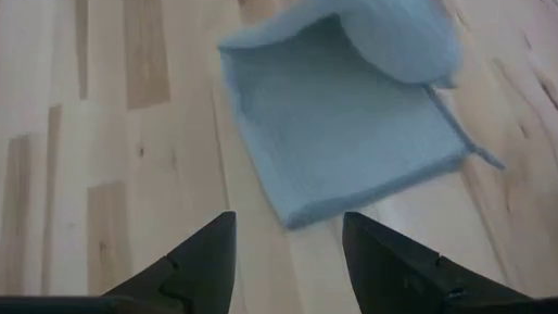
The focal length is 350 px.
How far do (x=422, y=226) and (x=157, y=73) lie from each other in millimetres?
294

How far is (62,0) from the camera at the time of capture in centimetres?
41.6

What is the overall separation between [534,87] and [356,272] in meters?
0.328

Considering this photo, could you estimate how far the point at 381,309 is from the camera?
0.081 metres

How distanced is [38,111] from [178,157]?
172mm

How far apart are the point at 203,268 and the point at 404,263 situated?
40mm

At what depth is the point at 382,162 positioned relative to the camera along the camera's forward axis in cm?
31.4

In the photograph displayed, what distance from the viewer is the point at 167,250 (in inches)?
11.69

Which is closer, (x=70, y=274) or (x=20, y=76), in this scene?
(x=70, y=274)

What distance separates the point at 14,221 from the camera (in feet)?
1.034

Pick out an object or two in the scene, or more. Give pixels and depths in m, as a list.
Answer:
- grey towel (342, 139): 0.324 m

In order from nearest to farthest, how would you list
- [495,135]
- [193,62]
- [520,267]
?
[520,267] → [495,135] → [193,62]

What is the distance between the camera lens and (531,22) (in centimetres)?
35.6

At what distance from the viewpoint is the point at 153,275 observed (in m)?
0.064

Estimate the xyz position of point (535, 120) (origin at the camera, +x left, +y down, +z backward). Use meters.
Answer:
(-0.223, -0.032, -0.319)

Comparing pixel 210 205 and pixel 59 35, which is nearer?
pixel 210 205

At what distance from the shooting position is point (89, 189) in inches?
12.69

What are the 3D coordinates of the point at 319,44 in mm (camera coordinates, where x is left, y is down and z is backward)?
(-41, -115, -364)
